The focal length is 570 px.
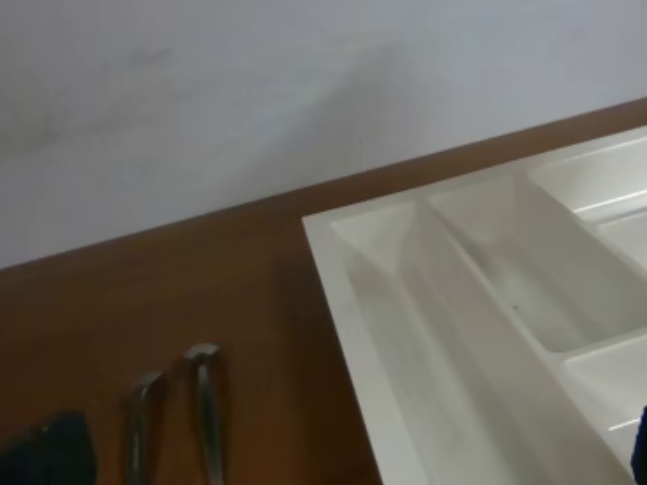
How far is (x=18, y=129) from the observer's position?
1.849ft

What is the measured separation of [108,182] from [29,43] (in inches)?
5.68

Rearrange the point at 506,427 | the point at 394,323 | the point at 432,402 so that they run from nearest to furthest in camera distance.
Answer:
the point at 506,427 → the point at 432,402 → the point at 394,323

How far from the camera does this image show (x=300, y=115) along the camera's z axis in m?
0.60

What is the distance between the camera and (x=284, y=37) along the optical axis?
1.859ft

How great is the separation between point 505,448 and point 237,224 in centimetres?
37.1

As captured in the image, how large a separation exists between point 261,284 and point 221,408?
13.6cm

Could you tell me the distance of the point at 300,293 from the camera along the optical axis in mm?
459

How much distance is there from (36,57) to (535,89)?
20.13 inches

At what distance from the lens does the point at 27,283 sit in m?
0.58

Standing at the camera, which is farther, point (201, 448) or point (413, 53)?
point (413, 53)

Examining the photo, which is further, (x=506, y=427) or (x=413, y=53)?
(x=413, y=53)

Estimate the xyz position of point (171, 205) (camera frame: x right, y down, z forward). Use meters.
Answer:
(-0.159, -0.039, 0.622)

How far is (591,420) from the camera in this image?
232mm

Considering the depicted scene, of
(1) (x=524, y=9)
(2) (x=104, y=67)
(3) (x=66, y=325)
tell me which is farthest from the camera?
(1) (x=524, y=9)

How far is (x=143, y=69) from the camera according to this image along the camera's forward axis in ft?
1.83

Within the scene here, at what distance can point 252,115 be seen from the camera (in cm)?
59.4

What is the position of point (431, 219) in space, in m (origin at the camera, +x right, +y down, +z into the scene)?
(0.080, -0.017, 0.419)

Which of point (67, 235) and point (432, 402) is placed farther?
point (67, 235)

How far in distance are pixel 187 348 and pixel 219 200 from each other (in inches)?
9.24

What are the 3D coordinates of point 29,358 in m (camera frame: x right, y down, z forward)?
(-0.227, 0.090, 0.461)

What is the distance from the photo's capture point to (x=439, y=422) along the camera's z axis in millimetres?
317

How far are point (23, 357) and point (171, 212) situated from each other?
0.700 feet
